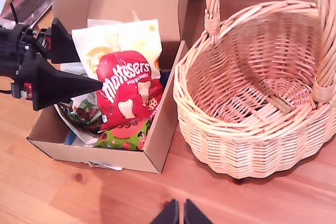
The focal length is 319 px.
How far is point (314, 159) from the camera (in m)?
0.413
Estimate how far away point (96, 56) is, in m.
0.465
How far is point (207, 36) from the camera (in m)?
0.406
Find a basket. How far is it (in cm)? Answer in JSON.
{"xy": [263, 133], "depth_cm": 31.3}
